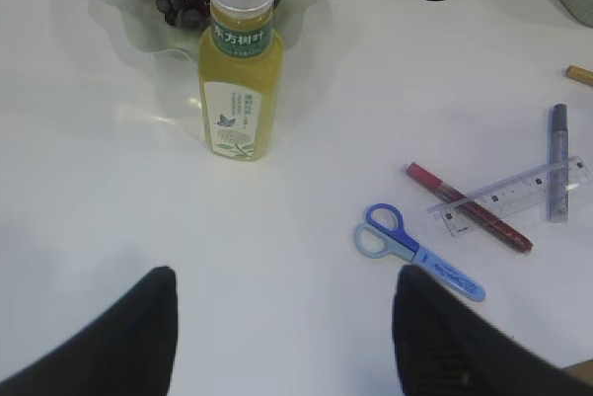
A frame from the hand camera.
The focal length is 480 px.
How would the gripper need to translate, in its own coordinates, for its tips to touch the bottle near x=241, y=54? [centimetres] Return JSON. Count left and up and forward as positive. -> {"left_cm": 2.9, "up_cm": 2.9, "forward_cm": 23.2}
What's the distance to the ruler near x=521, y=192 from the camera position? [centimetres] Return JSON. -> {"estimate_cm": 46.3}
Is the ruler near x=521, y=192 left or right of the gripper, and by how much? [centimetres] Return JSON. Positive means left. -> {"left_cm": -22.6}
